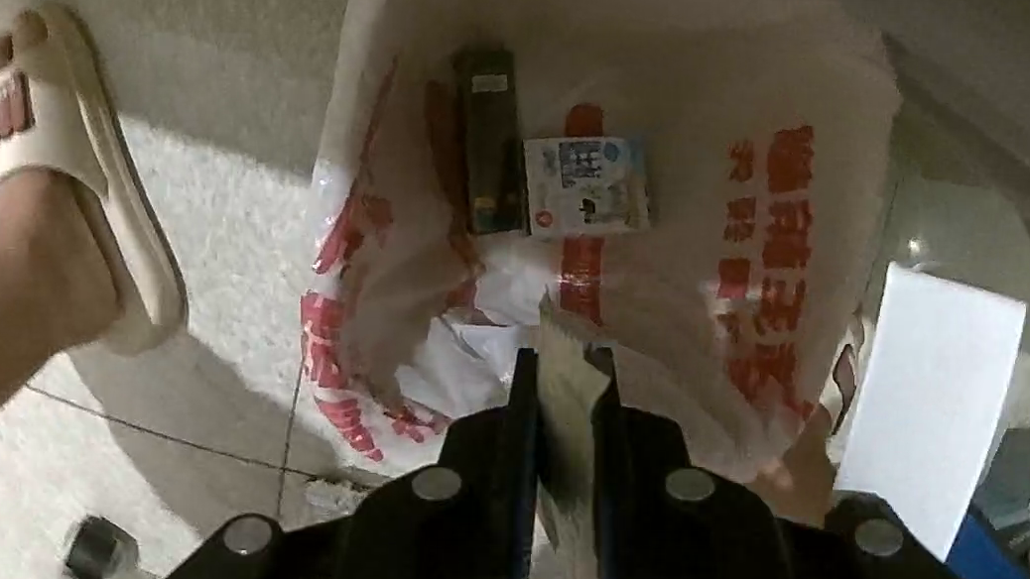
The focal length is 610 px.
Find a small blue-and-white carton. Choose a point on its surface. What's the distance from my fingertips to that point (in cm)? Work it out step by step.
Where the fingertips would meet: pixel (561, 371), depth ~ 13.1 cm
Small blue-and-white carton: pixel (585, 184), depth ~ 37.4 cm
Ahead = object depth - fingertip depth = 37.4 - 13.1 = 24.3 cm
Right of the fingertips ~ 1.4 cm
Down from the fingertips ~ -5.2 cm
Total distance = sqrt(ahead**2 + right**2 + down**2) = sqrt(24.3**2 + 1.4**2 + (-5.2)**2) = 24.9 cm
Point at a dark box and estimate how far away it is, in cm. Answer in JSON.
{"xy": [488, 143], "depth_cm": 37.6}
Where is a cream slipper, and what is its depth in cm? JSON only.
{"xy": [64, 163], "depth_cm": 26.5}
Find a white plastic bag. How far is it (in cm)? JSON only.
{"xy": [769, 103], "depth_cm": 31.2}
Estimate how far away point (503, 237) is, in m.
0.388
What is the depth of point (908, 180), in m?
0.539
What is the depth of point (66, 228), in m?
0.268
